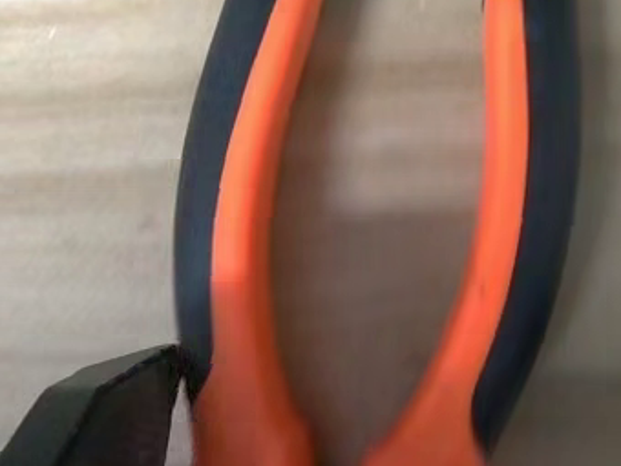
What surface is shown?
A pale, wood-like surface

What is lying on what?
The tool with orange and black handles is lying on the pale, wood-like surface.

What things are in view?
A tool with two orange and black handles, and a dark gripper finger at the lower left.

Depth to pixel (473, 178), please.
10.7 cm

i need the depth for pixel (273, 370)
10.0 cm

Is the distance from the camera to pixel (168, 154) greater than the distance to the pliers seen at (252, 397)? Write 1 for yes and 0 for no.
1

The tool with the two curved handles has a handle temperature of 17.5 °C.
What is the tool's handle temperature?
The tool's handle temperature is 17.5 °C.

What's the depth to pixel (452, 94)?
10.9 cm

